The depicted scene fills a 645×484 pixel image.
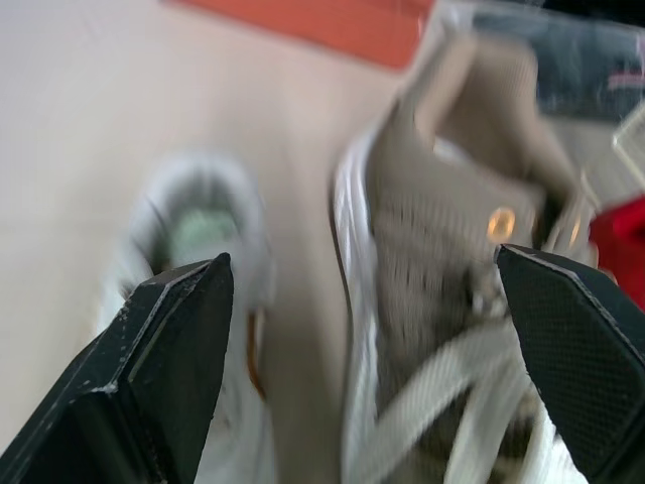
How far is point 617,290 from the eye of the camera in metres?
0.070

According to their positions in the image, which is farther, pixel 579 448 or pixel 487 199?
pixel 487 199

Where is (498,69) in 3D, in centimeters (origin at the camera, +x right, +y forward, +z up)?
(6.7, 15.5, 6.5)

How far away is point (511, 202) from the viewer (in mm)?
130

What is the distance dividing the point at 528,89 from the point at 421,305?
0.314ft

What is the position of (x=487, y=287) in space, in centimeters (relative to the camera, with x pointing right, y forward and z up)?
(4.9, 12.0, -1.6)

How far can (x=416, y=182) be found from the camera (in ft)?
0.474

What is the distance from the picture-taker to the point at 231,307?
0.330ft

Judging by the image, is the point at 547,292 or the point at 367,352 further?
the point at 367,352

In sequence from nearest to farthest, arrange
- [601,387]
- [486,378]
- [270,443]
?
[601,387], [486,378], [270,443]

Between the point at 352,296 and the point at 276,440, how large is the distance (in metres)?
0.069

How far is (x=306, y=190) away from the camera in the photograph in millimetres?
235

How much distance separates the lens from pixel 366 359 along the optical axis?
0.157 m

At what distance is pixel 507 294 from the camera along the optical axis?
0.098 metres

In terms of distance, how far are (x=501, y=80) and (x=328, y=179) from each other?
113 millimetres

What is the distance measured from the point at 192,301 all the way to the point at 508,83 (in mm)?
144

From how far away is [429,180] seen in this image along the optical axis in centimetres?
14.1

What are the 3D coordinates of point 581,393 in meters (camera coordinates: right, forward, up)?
(0.044, 0.069, -0.028)

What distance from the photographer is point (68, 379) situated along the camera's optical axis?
0.058 m

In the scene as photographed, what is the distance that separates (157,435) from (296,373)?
4.57 inches

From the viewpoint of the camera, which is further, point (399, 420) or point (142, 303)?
point (399, 420)

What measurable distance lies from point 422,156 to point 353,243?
0.061 meters

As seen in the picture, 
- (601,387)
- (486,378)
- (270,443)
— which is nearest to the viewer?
(601,387)
